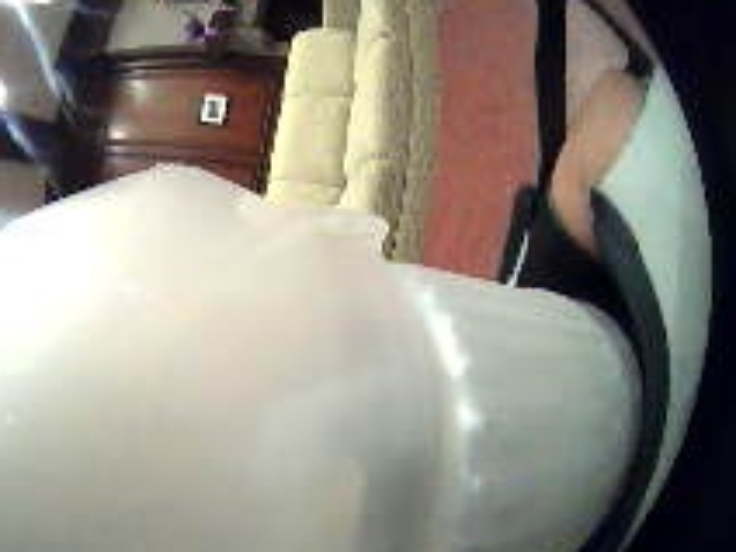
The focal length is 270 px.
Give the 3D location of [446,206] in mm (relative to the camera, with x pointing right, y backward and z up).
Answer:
(138, -477, 115)

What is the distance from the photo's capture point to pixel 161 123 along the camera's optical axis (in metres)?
2.20

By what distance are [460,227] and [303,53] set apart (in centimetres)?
150.6

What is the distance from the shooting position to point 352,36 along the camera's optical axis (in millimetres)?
1253

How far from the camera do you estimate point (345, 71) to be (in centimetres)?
128.1

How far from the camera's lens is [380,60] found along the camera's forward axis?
90.6cm

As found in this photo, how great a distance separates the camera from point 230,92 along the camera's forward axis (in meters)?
2.39

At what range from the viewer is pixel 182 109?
2250 millimetres

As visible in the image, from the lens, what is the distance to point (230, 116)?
244.7 centimetres

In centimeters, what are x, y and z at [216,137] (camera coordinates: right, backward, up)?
(-154.0, -244.2, 159.8)

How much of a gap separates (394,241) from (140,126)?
332.9 centimetres

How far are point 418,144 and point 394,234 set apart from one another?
0.33 metres

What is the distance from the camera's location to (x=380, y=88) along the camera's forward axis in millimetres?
909

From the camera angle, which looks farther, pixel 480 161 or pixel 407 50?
pixel 407 50

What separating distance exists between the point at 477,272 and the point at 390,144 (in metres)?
0.70

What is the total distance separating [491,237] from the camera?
14.32 inches

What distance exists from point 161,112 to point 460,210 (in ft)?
11.44

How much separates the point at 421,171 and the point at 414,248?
260mm

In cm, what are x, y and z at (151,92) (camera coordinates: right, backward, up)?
(-233.0, -206.7, 232.9)
